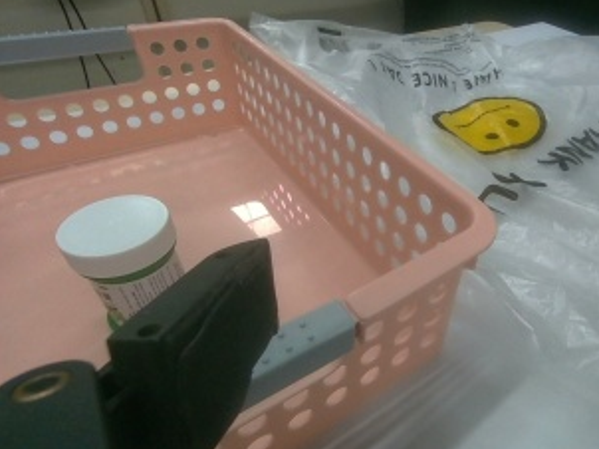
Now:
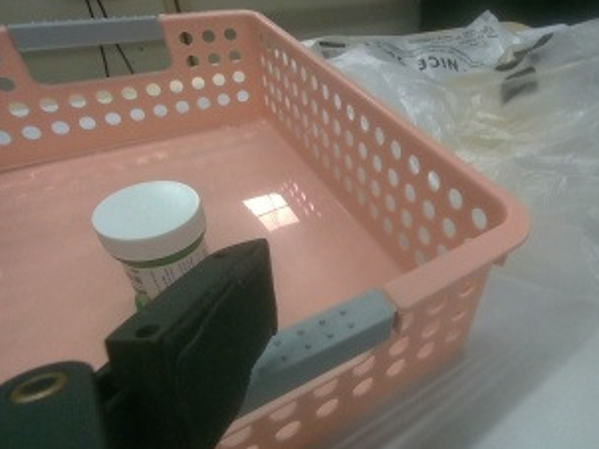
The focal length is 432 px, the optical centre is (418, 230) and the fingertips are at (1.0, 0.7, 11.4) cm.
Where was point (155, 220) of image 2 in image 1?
[122, 236]
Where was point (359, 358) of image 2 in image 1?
[327, 369]
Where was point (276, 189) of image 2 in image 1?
[255, 198]
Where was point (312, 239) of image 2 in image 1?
[291, 247]
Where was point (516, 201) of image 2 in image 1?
[482, 205]
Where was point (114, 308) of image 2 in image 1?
[86, 325]
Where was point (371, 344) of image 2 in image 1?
[334, 356]
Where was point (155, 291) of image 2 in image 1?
[125, 306]
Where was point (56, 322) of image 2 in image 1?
[27, 341]
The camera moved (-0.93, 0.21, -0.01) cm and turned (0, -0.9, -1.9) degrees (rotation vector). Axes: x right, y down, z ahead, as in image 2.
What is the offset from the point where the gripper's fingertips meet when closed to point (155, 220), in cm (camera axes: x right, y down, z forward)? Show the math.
In image 1: (122, 236)
Lens distortion: small
With the camera's turn undone = (122, 236) rotated by (0, 0.9, 1.9) degrees = (132, 226)
Parallax in x = 132 - 155 = -23 px
Pixels from centre = 132 - 418 = -286 px
Depth = (focal length × move right - pixels from centre × move ahead) / parallax = (432 × (-0.93) - (-286) × (-0.01)) / (-23) = (-401.76 - 2.86) / (-23) = -404.62 / (-23) = 17.6 cm
Right of the camera = (x - centre x) × depth / focal length = (155 - 418) × 17.6 / 432 = -10.7 cm
Down from the camera = (y - centre y) × depth / focal length = (220 - 230) × 17.6 / 432 = -0.4 cm
From the fingertips = (right, down, depth) - fingertips = (-10.7, -0.4, 17.6) - (1.0, 0.7, 11.4) = (-11.7, -1.1, 6.2) cm
Between the fingers? no
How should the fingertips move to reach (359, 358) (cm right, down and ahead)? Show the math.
In image 1: (327, 369)
Lens distortion: small
With the camera's turn undone = (327, 369) rotated by (0, 0.9, 1.9) degrees = (330, 366)
Parallax in x = 330 - 359 = -29 px
Pixels from centre = 330 - 418 = -88 px
Depth = (focal length × move right - pixels from centre × move ahead) / parallax = (432 × (-0.93) - (-88) × (-0.01)) / (-29) = (-401.76 - 0.88) / (-29) = -402.64 / (-29) = 13.9 cm
Right of the camera = (x - centre x) × depth / focal length = (359 - 418) × 13.9 / 432 = -1.9 cm
Down from the camera = (y - centre y) × depth / focal length = (358 - 230) × 13.9 / 432 = 4.1 cm
From the fingertips = (right, down, depth) - fingertips = (-1.9, 4.1, 13.9) - (1.0, 0.7, 11.4) = (-2.9, 3.4, 2.5) cm
Between the fingers? no
